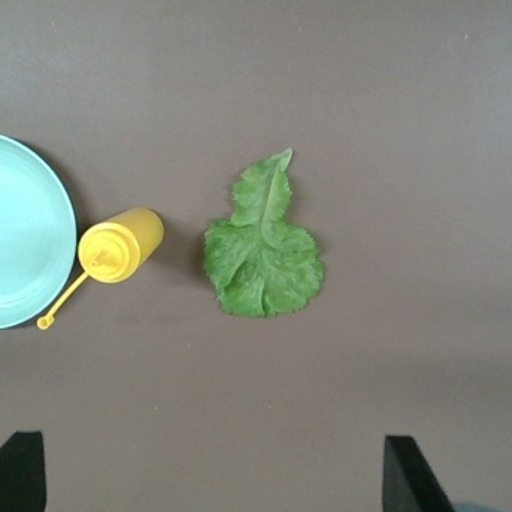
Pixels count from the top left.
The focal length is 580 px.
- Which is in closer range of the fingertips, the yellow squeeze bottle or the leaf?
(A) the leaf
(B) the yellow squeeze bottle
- (B)
